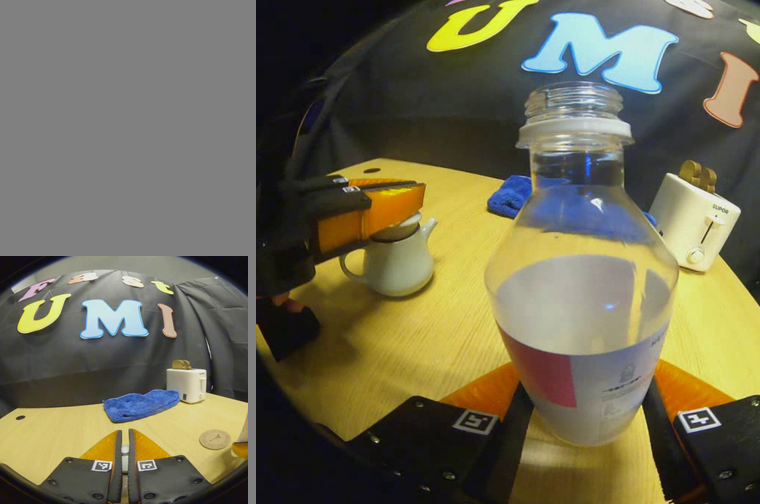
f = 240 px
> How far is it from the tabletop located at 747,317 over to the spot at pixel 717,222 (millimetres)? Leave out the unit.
186
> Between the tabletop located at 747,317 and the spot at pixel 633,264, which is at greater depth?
tabletop located at 747,317
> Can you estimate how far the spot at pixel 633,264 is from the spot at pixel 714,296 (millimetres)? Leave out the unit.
354
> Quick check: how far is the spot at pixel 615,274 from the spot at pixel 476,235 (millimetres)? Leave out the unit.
306
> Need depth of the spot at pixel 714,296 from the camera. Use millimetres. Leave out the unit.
257
